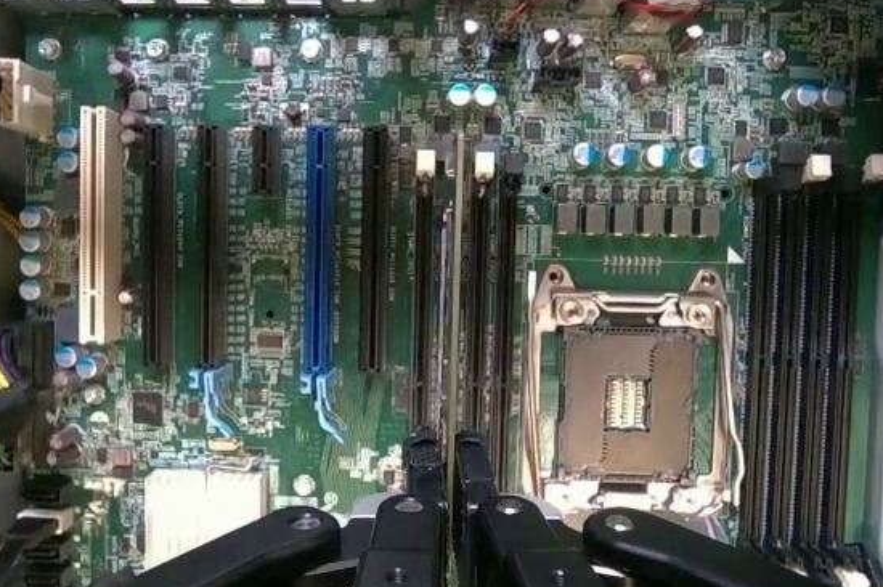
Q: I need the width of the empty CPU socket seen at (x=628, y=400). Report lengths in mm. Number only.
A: 48
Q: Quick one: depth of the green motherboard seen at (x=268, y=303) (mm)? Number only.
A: 241
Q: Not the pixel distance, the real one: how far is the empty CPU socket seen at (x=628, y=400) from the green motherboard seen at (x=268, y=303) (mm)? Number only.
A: 140
